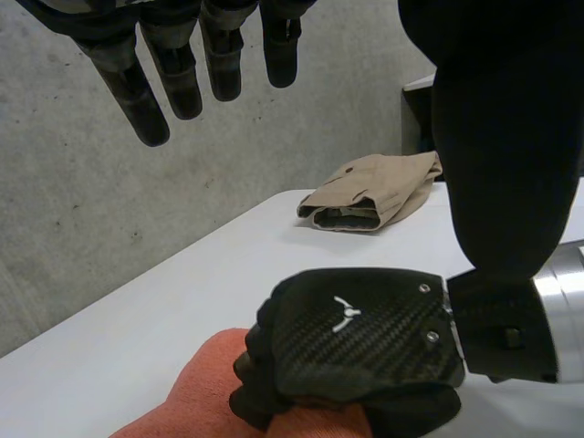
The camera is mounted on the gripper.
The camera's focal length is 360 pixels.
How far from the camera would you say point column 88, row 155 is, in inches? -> 24.6
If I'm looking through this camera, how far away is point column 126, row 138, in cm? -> 67.5
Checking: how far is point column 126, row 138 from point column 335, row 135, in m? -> 0.739
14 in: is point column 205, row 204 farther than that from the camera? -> yep
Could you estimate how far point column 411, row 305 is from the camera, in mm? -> 184
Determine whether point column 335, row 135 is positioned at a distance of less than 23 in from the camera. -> nope
